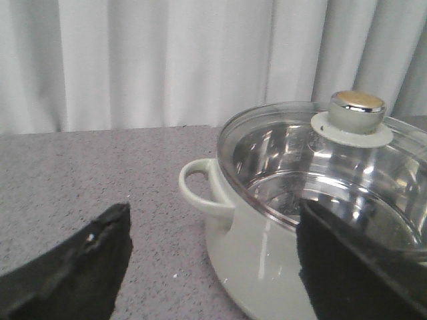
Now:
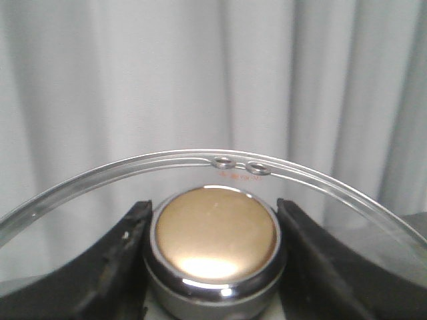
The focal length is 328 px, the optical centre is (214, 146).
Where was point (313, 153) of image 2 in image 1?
[343, 45]
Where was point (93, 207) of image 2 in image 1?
[149, 78]
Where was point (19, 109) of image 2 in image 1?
out of view
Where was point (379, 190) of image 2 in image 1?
[401, 89]
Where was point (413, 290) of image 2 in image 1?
on the gripper
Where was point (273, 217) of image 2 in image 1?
moved
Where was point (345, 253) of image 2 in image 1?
on the gripper
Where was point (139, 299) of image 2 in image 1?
on the gripper
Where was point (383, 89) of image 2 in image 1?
out of view
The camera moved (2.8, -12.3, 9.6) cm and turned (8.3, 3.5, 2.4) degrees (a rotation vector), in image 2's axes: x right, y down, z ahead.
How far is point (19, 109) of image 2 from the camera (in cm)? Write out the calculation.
Same point in image 1: out of view, so can't triangulate
Depth by eye: about 40.5 cm
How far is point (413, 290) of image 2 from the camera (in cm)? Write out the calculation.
Same point in image 1: it moves with the camera, so can't triangulate
Depth by eye: about 6.1 cm
